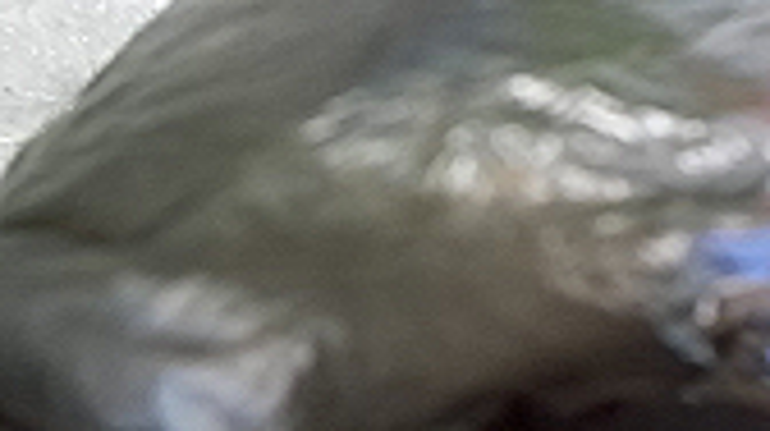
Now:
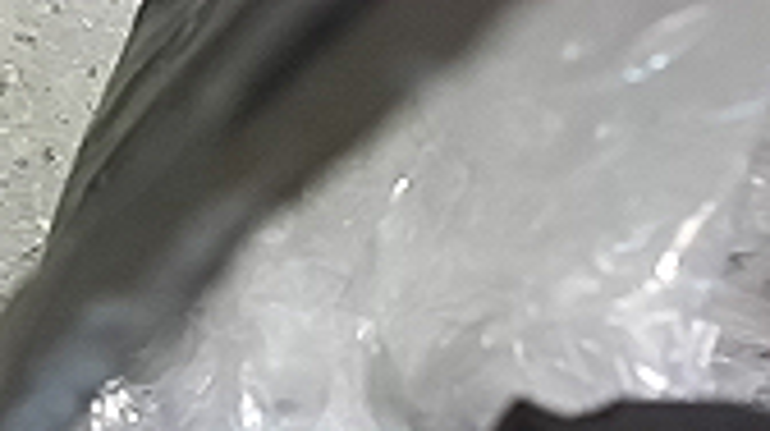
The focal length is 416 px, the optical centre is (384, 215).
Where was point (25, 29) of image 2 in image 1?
out of view
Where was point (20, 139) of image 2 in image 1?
out of view
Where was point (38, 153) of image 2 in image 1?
out of view
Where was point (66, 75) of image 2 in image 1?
out of view
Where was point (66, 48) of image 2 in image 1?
out of view
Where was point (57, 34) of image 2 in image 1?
out of view
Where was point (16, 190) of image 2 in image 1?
out of view
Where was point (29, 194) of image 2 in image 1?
out of view
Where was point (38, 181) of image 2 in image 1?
out of view
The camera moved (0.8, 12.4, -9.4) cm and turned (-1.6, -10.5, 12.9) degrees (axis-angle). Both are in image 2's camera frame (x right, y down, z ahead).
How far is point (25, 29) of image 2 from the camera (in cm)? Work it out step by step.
Match in image 1: out of view, so can't triangulate
Depth by eye ≈ 27.4 cm
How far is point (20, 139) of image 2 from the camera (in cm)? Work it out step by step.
Match in image 1: out of view, so can't triangulate
Depth by eye ≈ 27.9 cm
